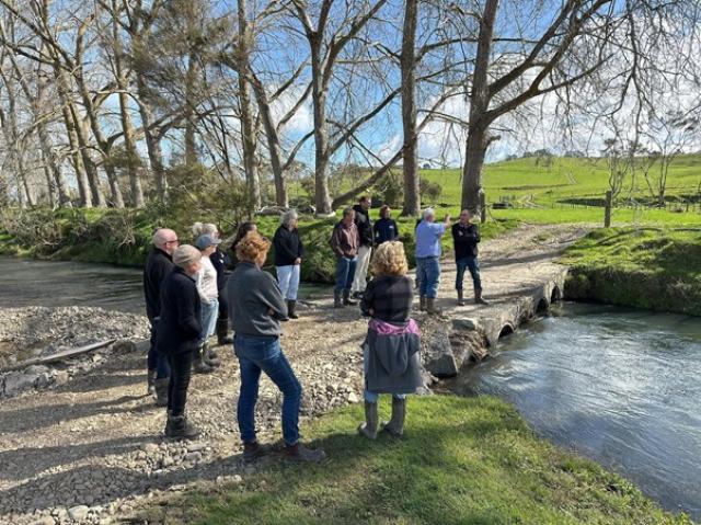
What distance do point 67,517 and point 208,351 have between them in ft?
11.9

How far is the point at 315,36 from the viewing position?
18.1 metres

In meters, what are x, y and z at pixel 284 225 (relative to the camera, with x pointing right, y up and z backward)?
(-1.18, 0.66, -8.98)

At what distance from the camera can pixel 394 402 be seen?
516 cm

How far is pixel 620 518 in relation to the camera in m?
4.31

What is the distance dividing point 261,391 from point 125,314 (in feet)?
25.2

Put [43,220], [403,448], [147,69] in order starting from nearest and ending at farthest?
[403,448] → [147,69] → [43,220]

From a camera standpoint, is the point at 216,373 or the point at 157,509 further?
the point at 216,373

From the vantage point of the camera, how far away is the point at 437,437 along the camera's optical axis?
5.29 metres

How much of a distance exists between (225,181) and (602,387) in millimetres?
14283

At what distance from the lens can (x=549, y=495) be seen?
177 inches

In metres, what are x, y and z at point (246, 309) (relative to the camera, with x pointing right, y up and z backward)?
(-0.92, -0.42, -4.47)

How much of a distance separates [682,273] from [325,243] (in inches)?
418

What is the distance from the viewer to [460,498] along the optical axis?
4.26m

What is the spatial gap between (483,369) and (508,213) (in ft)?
66.7

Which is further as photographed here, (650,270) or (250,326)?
(650,270)

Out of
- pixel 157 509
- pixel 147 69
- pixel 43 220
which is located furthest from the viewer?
pixel 43 220

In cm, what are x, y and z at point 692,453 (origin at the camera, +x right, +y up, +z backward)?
(391, -218, -575)

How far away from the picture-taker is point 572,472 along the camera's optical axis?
16.5 feet

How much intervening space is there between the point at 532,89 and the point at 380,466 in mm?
13833

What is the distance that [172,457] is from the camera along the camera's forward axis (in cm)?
500

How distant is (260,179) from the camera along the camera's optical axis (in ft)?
73.8

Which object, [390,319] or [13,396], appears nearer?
[390,319]
